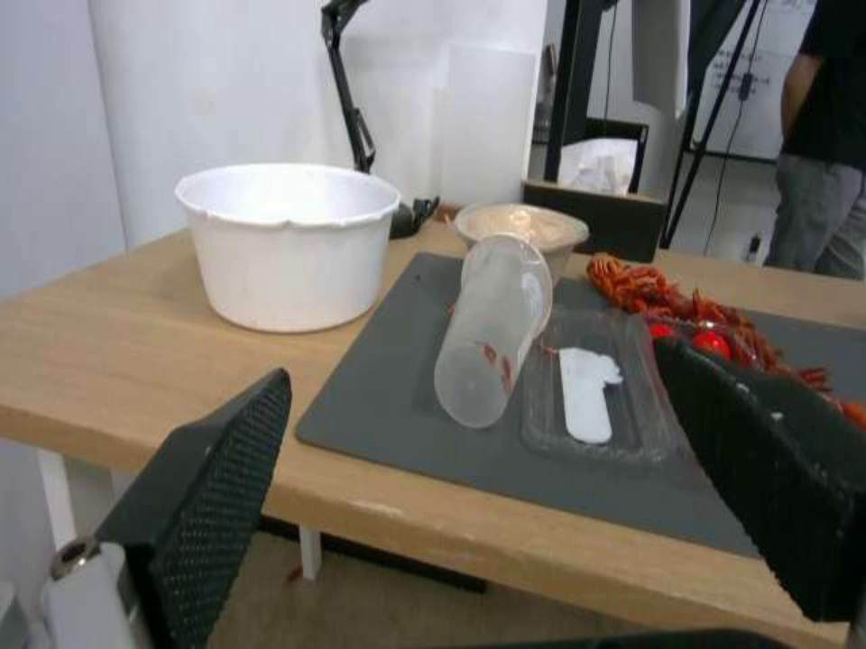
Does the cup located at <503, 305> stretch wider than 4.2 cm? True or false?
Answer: True.
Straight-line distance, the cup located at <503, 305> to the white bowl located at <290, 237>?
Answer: 19.0 cm.
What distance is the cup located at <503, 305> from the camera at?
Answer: 35.1 cm.
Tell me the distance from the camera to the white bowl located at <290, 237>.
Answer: 38.5 cm.
